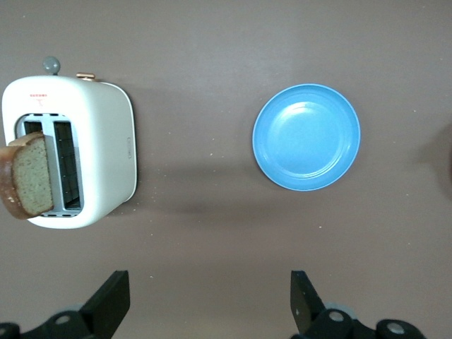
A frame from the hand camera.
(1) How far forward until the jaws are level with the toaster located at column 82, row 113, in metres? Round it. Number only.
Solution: 0.22
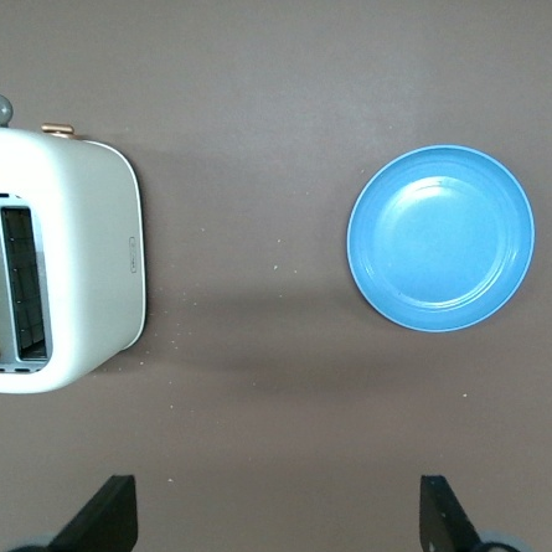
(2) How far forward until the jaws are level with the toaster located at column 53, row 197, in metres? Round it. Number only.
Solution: 0.23
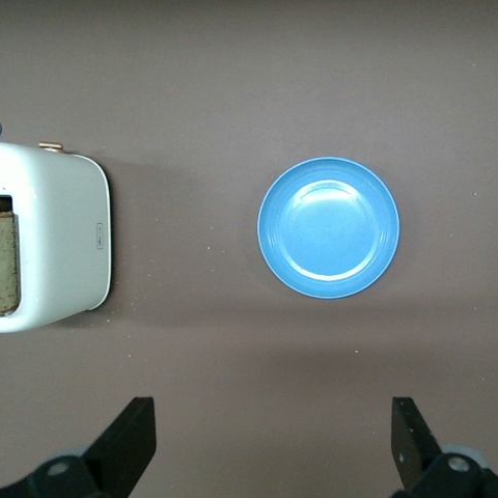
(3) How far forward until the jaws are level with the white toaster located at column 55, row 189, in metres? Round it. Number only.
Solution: 0.33
